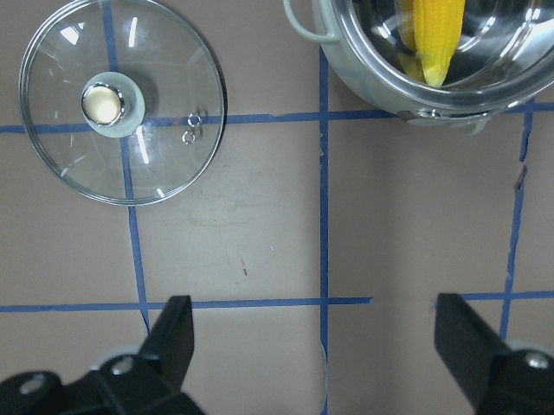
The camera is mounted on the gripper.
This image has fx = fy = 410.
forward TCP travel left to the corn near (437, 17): 10 inches
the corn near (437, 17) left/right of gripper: Right
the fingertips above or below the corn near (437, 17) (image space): Below
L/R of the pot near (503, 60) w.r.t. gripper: Right
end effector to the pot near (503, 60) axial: 10 inches
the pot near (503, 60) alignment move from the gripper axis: Right by 7 inches; up by 5 inches
